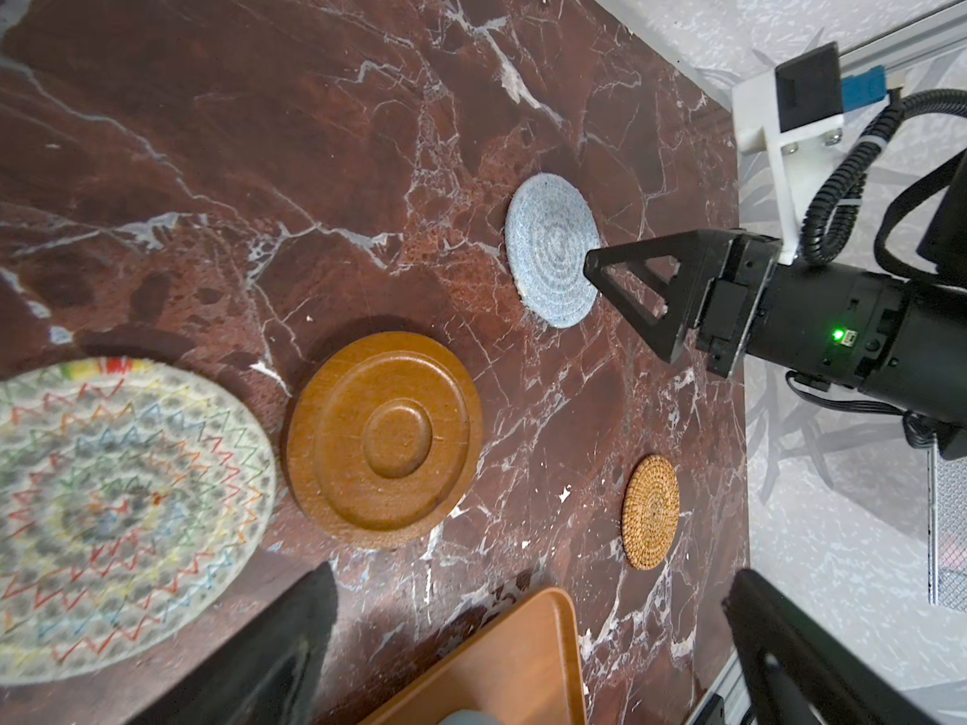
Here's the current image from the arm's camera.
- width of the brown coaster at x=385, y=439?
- 10.6cm, roughly.
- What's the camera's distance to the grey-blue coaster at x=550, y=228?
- Approximately 30.9cm.
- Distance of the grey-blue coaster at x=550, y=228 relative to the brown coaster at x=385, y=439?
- Best guess: 18.6cm.
